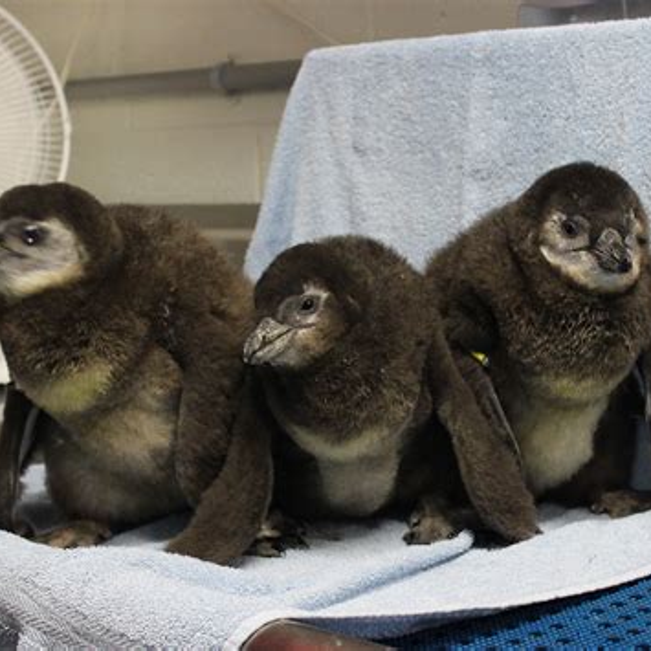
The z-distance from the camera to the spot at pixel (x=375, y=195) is 149.2 cm.
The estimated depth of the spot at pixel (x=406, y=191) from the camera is 148.0 cm.
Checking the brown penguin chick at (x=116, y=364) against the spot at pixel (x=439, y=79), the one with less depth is the brown penguin chick at (x=116, y=364).
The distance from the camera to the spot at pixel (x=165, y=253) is 125.4 cm.
